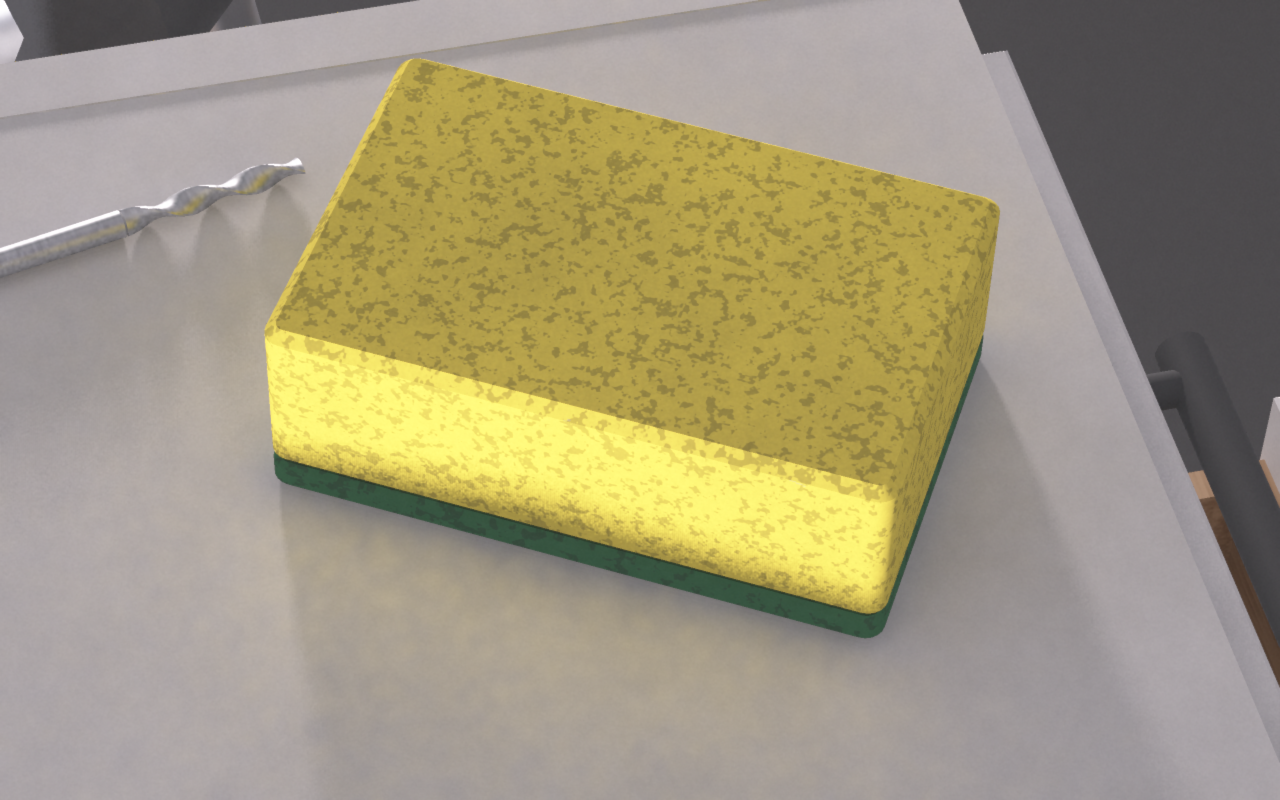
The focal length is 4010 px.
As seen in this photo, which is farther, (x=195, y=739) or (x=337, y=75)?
(x=337, y=75)

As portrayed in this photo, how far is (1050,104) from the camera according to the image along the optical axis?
2.50m

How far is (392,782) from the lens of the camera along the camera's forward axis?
666 mm

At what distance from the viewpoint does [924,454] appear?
2.233 feet

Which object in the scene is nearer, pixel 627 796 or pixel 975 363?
pixel 627 796

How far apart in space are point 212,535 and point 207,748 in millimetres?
45

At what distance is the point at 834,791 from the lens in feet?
2.19

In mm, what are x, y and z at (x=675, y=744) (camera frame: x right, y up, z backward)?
(6, -58, -672)

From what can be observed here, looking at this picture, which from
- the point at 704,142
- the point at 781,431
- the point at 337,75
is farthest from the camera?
the point at 337,75

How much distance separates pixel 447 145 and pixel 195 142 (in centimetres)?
7.4

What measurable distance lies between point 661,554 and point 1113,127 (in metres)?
1.83

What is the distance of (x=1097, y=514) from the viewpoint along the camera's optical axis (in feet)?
2.32

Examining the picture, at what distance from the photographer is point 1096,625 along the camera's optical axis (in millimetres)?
691

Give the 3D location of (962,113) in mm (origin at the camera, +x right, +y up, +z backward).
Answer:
(62, 55, -770)

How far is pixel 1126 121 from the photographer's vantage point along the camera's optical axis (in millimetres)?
2488

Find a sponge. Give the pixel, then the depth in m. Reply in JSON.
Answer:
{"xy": [633, 344], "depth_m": 0.677}

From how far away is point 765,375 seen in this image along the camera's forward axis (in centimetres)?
67.3

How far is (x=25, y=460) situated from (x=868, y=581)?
15.3 centimetres
